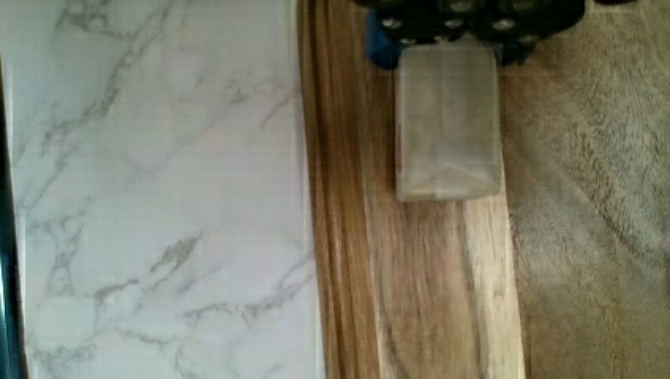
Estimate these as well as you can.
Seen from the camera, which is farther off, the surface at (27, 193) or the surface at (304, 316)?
surface at (27, 193)
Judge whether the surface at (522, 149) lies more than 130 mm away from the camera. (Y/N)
Y
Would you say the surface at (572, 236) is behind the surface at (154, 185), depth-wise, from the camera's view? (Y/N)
N
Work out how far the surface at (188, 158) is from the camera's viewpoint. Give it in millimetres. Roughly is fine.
276
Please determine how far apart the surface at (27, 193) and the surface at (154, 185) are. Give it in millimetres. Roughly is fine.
92
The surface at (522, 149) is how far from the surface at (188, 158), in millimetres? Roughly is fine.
177
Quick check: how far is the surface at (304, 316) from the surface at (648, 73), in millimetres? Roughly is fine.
194
